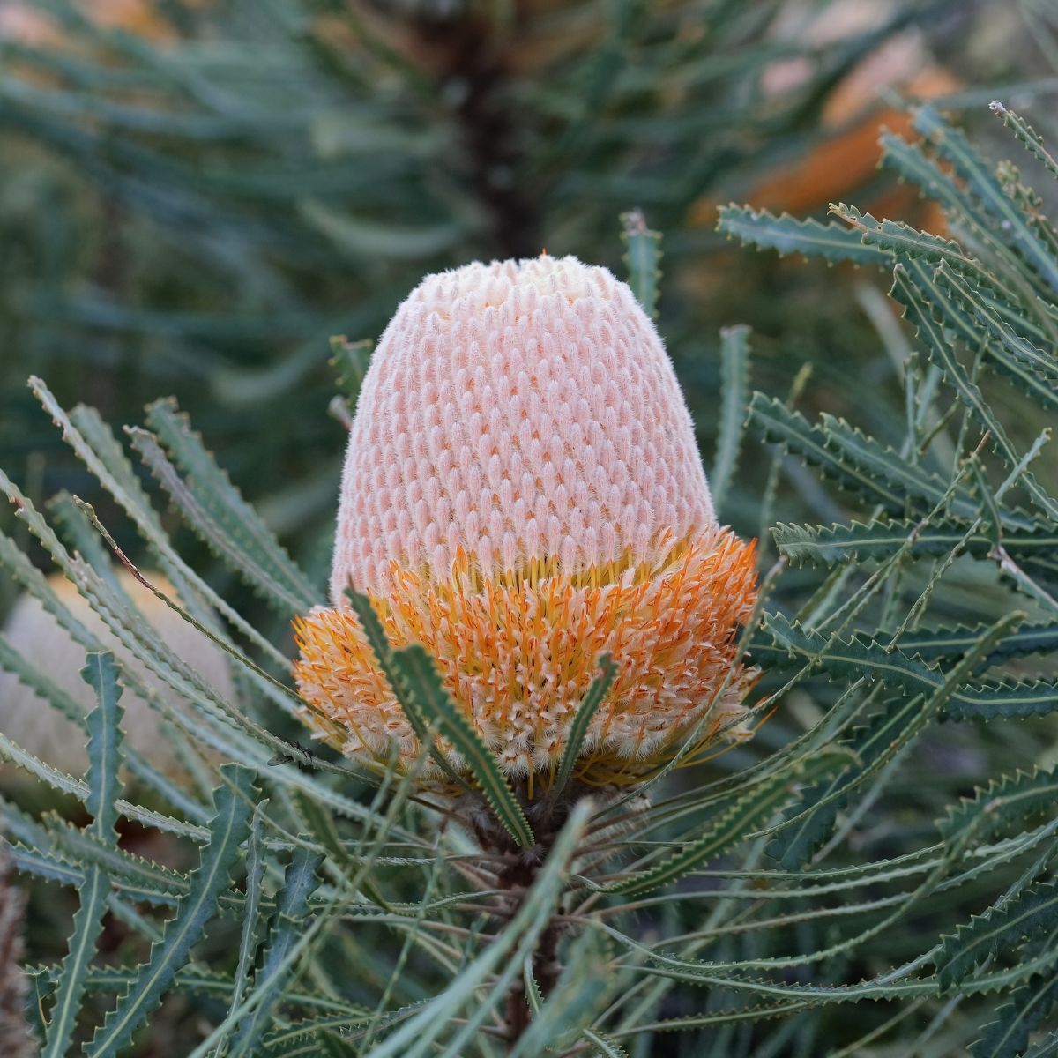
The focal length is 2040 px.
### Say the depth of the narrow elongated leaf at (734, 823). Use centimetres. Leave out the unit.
37.1

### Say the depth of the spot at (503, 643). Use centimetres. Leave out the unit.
40.7

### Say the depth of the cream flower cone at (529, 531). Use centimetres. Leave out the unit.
41.6

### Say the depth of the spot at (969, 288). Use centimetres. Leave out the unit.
41.6

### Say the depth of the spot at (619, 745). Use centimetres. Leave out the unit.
41.7

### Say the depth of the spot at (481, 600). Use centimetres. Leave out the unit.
41.0

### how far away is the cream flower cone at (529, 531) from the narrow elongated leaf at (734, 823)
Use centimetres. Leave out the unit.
7.9

